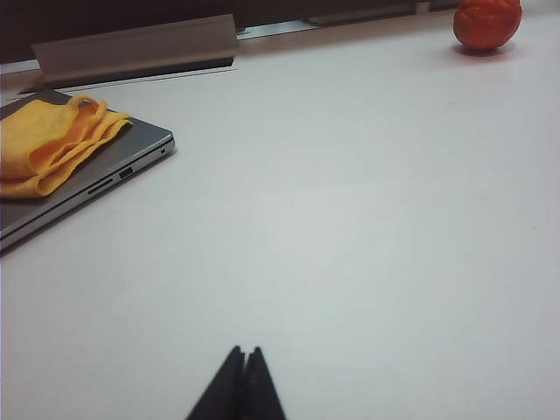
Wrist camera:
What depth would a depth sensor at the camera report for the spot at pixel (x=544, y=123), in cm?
Somewhere near 36.6 centimetres.
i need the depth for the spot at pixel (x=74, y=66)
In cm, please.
Looks like 72.1 centimetres.
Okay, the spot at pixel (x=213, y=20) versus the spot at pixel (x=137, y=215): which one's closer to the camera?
It's the spot at pixel (x=137, y=215).
